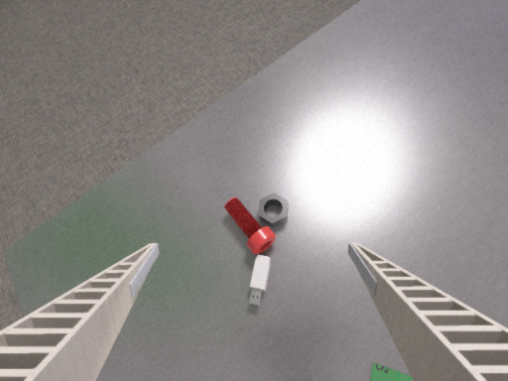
- Would the nut remain out ahead of the end effector after it moves 6.6 centimetres forward?
(a) Yes (b) No
- a
- Distance and direction, both horizontal and vertical, from the gripper's aim to the plug?
(a) right by 0.5 centimetres and up by 7.3 centimetres (b) right by 0.5 centimetres and down by 7.3 centimetres
- b
- Measured only along the gripper's pointing direction, how far away from the fingertips is the bolt?
(a) 6.2 centimetres (b) 3.6 centimetres (c) 10.6 centimetres
- c
- Before grasping the nut, does the gripper need to go left?
(a) No (b) Yes
- a
- Please check if the fingers are aligned to the spot at pixel (x=251, y=126) within 1.9 centimetres.
(a) Yes (b) No
- b
- up or down, tool frame, gripper line to the spot at pixel (x=458, y=90), how far
(a) down by 7.3 centimetres (b) up by 7.3 centimetres
- b
- How does the arm need to move the fingertips, in the gripper frame, to reach the spot at pixel (x=216, y=376)?
(a) left by 2.8 centimetres, down by 13.6 centimetres and forward by 4.5 centimetres (b) right by 2.8 centimetres, up by 13.6 centimetres and forward by 4.5 centimetres (c) right by 2.8 centimetres, down by 13.6 centimetres and forward by 4.5 centimetres (d) left by 2.8 centimetres, up by 13.6 centimetres and forward by 4.5 centimetres
- a
